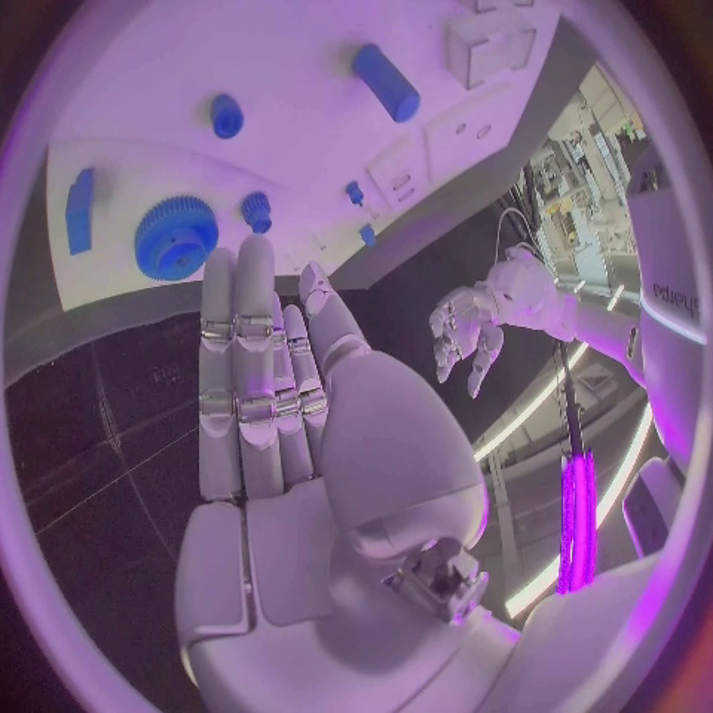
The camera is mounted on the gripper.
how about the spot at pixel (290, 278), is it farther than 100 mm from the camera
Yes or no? yes
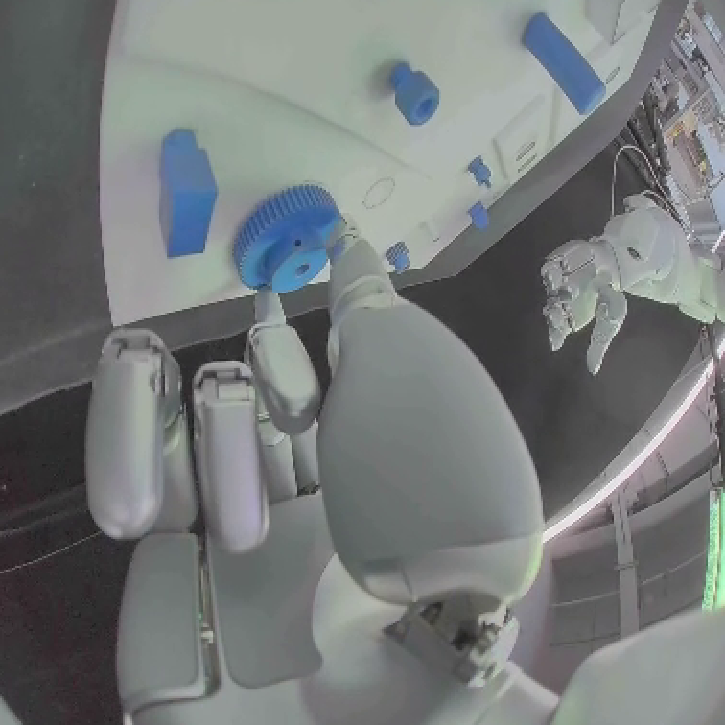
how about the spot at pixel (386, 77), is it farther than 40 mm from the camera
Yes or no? yes
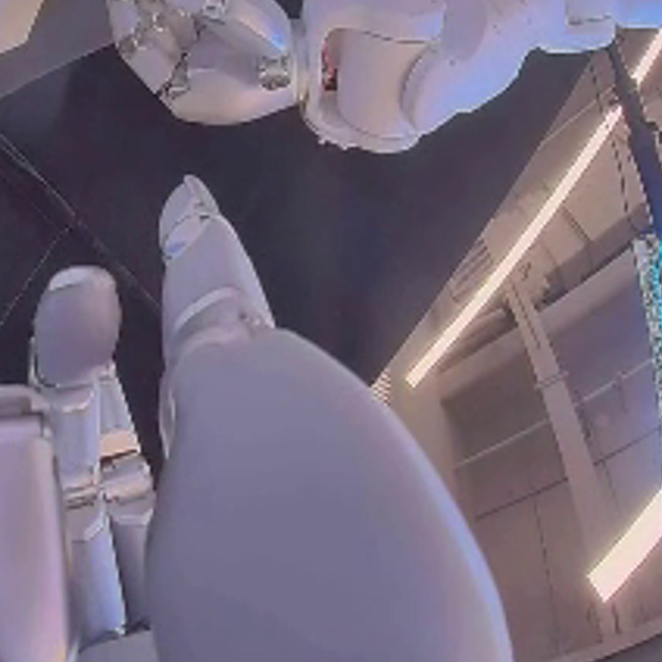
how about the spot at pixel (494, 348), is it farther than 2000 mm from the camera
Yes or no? yes
